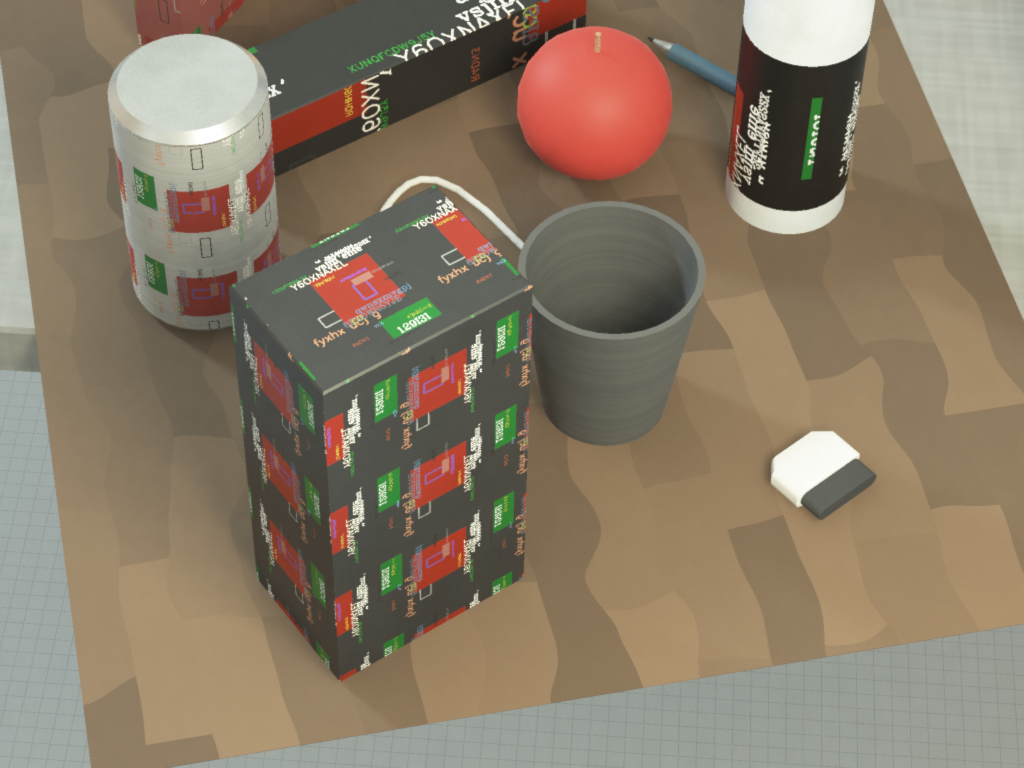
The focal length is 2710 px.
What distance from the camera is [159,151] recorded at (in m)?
1.104

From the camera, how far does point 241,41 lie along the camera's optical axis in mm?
1312

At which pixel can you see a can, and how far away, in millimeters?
(194, 174), 1113 millimeters

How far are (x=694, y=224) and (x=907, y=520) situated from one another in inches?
7.37

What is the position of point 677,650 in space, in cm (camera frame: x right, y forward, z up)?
(6.6, 108.6, -10.7)

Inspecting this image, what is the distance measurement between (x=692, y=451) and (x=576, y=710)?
29.71 inches

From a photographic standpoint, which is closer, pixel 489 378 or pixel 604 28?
pixel 489 378

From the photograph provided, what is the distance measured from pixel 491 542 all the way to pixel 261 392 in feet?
0.428

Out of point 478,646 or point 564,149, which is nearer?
point 478,646

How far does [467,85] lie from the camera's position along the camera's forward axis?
1289 millimetres

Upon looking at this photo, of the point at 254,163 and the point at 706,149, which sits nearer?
the point at 254,163

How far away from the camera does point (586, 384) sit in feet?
3.657

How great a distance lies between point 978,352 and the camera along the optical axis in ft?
3.906

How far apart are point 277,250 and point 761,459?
231mm

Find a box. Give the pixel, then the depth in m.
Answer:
(385, 427), 0.974 m

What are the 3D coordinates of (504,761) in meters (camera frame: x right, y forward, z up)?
(-0.005, 1.852, -0.258)

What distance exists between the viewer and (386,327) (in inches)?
37.68

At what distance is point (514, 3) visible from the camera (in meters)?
1.276

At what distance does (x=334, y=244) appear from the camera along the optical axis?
0.982m
